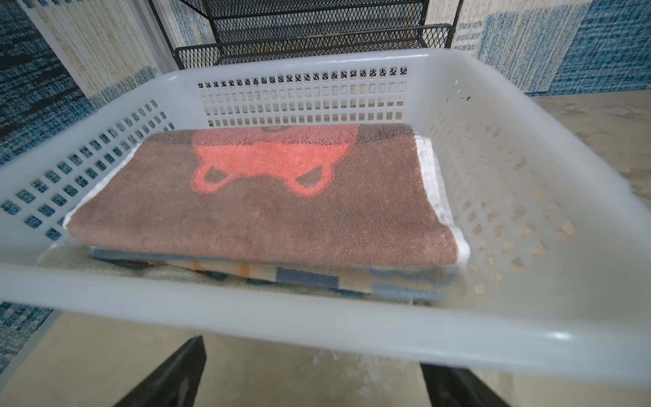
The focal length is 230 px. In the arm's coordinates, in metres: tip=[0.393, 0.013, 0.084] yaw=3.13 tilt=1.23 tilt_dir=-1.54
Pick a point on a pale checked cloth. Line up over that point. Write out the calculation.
Pale checked cloth: pixel (317, 278)
Where the gripper would land: (324, 365)
Gap right in the picture ≈ 0.002 m
Gap up in the picture ≈ 0.032 m
Picture right, in the arm's axes = (cos(yaw), sin(yaw)) = (cos(3.13), sin(3.13)) = (-1.000, 0.012)
Picture up, in the arm's axes = (-sin(yaw), cos(yaw)) = (-0.012, -1.000)
Move = gap right · picture right + gap up · picture up = 0.002 · (-1.000, 0.012) + 0.032 · (-0.012, -1.000) = (-0.002, -0.032) m
Target = tip + move = (0.393, 0.013) + (-0.002, -0.032) = (0.391, -0.019) m
Length of the move = √((-0.002)² + (-0.032)²) = 0.032 m
Lined up to begin with (within 0.02 m)? 0.032 ≥ 0.02, so no
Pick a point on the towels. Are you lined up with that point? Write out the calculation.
Towels: pixel (268, 204)
Where the gripper would land: (324, 365)
Gap right in the picture ≈ -0.031 m
Gap up in the picture ≈ 0.080 m
Picture right, in the arm's axes = (cos(yaw), sin(yaw)) = (cos(3.13), sin(3.13)) = (-1.000, 0.012)
Picture up, in the arm's axes = (-sin(yaw), cos(yaw)) = (-0.012, -1.000)
Move = gap right · picture right + gap up · picture up = -0.031 · (-1.000, 0.012) + 0.080 · (-0.012, -1.000) = (0.030, -0.080) m
Target = tip + move = (0.393, 0.013) + (0.030, -0.080) = (0.423, -0.067) m
Length of the move = √(0.030² + (-0.080)²) = 0.085 m
Lined up (within 0.02 m)? 0.085 ≥ 0.02, so no
